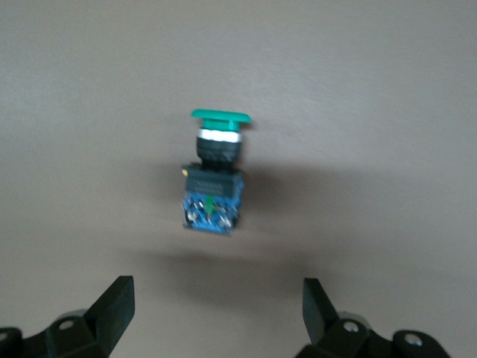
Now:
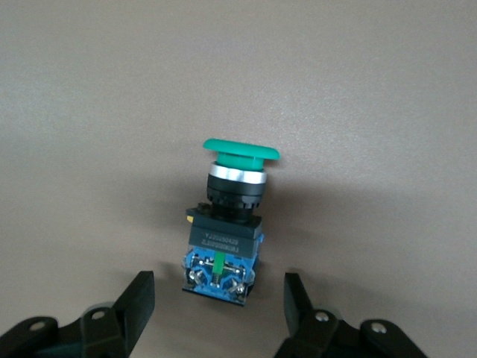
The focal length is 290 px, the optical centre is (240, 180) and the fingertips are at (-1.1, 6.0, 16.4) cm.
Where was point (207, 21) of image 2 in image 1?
[187, 12]
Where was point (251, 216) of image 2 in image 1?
[231, 168]
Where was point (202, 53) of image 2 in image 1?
[185, 39]
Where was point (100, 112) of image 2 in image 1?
[104, 94]
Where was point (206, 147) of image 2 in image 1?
[193, 115]
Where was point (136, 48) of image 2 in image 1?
[129, 38]
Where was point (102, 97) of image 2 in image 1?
[105, 81]
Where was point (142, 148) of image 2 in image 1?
[142, 122]
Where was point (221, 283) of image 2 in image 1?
[212, 219]
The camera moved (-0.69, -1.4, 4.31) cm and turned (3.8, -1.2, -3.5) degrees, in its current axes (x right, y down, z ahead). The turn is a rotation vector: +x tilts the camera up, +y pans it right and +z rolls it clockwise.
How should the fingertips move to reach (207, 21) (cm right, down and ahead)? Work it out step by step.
In image 1: (187, 12)
Lens distortion: small
Corrected for the turn = (187, 12) rotated by (-3.8, 1.2, 3.5) degrees = (204, 35)
Disparity in y = 35 - 21 = 14 px
Pixels from centre = 35 - 180 = -145 px
Depth = (focal length × move down - pixels from centre × move ahead) / disparity = (290 × (-1.4) - (-145) × 4.31) / 14 = (-406 - (-624.95)) / 14 = 218.95 / 14 = 15.6 cm
Right of the camera = (x - centre x) × depth / focal length = (207 - 240) × 15.6 / 290 = -1.8 cm
Down from the camera = (y - centre y) × depth / focal length = (21 - 180) × 15.6 / 290 = -8.6 cm
Offset = (right, down, depth) - fingertips = (-1.8, -8.6, 15.6) - (-1.1, 6.0, 16.4) = (-0.7, -14.6, -0.8) cm
Would closing now pinch that exact spot? no
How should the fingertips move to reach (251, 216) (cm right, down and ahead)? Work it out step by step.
In image 1: (231, 168)
Lens distortion: small
Corrected for the turn = (231, 168) rotated by (-3.8, 1.2, 3.5) degrees = (237, 187)
Disparity in y = 187 - 216 = -29 px
Pixels from centre = 187 - 180 = 7 px
Depth = (focal length × move down - pixels from centre × move ahead) / disparity = (290 × (-1.4) - 7 × 4.31) / (-29) = (-406 - 30.17) / (-29) = -436.17 / (-29) = 15.0 cm
Right of the camera = (x - centre x) × depth / focal length = (251 - 240) × 15.0 / 290 = 0.6 cm
Down from the camera = (y - centre y) × depth / focal length = (216 - 180) × 15.0 / 290 = 1.9 cm
Offset = (right, down, depth) - fingertips = (0.6, 1.9, 15.0) - (-1.1, 6.0, 16.4) = (1.7, -4.1, -1.4) cm
Would closing now pinch that exact spot? no
